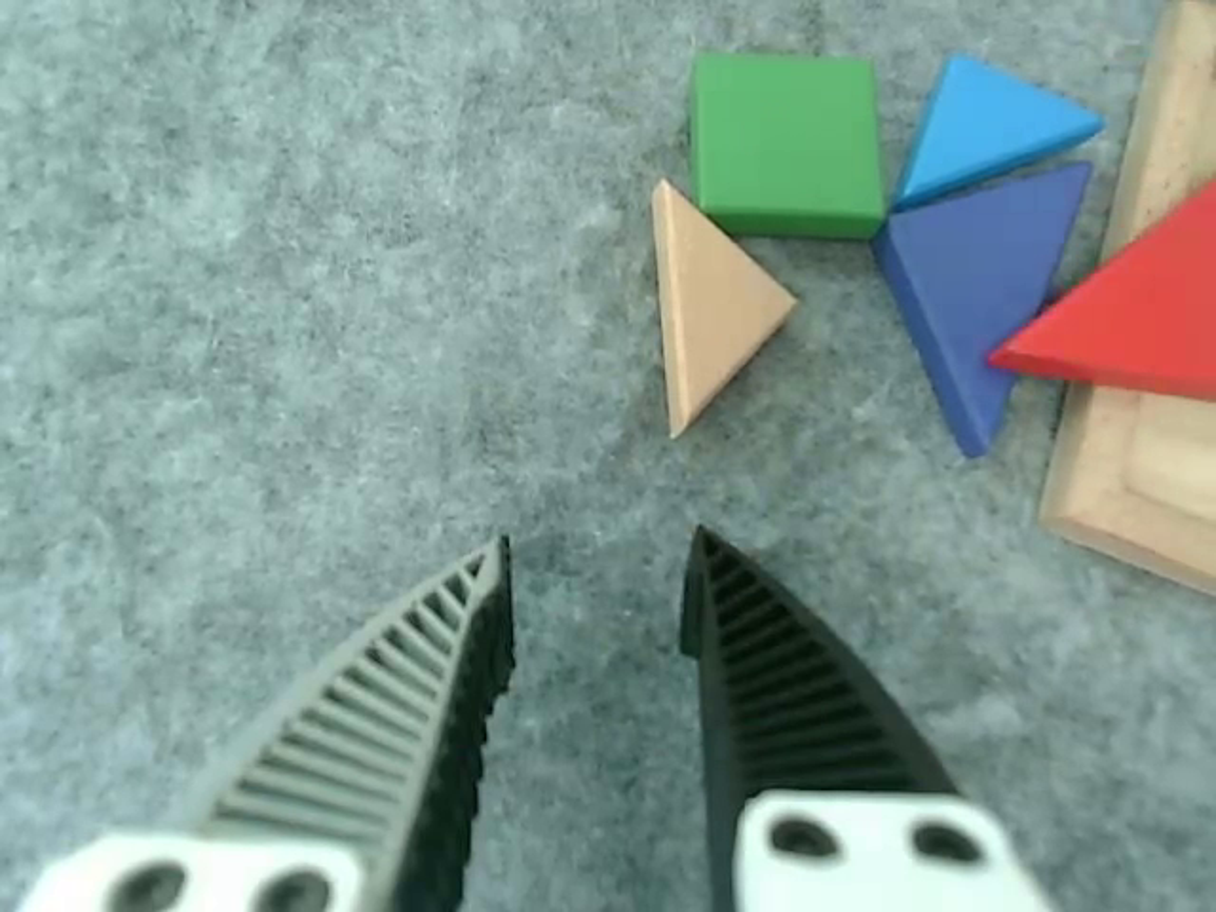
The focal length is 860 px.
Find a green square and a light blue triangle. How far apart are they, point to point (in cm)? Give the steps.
Green square: at (783, 143), depth ≈ 16.2 cm
Light blue triangle: at (987, 124), depth ≈ 16.8 cm
Offset across the image ≈ 4.1 cm
Depth offset = 16.8 − 16.2 = 0.6 cm
Distance = √(offset across the image² + depth offset²) = √(4.1² + 0.6²) = 4.1 cm
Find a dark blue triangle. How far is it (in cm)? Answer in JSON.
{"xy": [979, 278], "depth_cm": 16.1}
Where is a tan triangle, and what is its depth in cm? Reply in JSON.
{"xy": [707, 304], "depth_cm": 15.3}
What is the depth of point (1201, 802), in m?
0.15
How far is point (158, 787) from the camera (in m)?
0.13
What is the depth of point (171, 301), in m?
0.15
